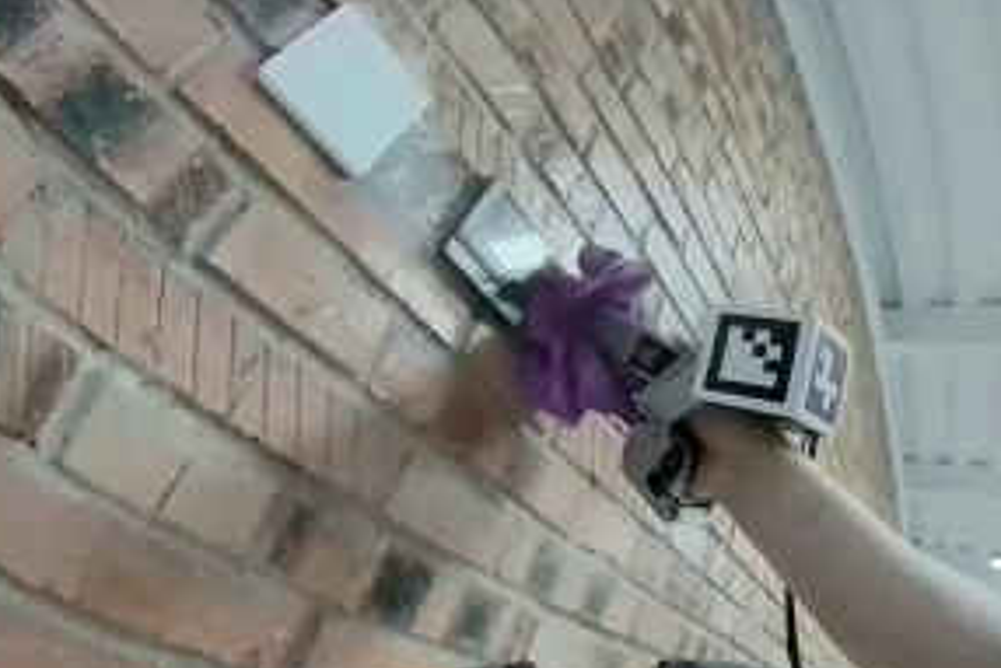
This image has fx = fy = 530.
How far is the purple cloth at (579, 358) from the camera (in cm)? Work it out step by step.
Actual size ≈ 15.5 cm
Opposite edges: (569, 425), (597, 245)
Size in the image = sqrt((597 - 569)^2 + (425 - 245)^2) = 182 px
Distance from the camera = focal length * actual size / size in the image = 530 * 15.5 / 182 = 45.1 cm
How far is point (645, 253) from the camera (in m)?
0.575
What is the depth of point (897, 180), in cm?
157.4
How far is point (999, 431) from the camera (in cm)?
226.5
